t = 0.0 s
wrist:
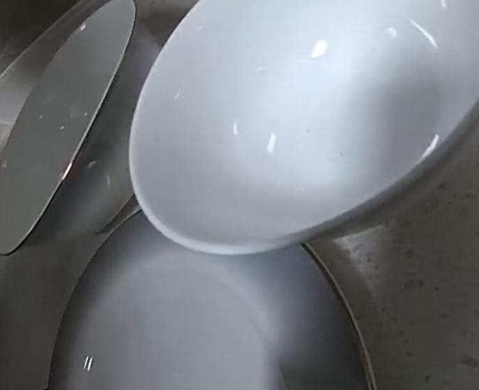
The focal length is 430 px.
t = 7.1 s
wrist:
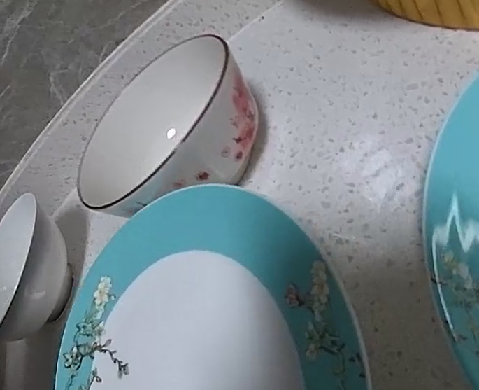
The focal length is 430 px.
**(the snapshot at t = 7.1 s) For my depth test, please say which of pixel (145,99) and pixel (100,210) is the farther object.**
Pixel (145,99) sits farther back.

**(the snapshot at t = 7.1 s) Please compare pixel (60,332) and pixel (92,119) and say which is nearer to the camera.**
Pixel (60,332), it seems.

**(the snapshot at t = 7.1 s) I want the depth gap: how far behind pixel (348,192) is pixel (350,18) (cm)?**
Pixel (350,18) sits 8.0 cm further back.

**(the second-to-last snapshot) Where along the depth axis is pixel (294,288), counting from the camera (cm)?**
Roughly 14.3 cm.

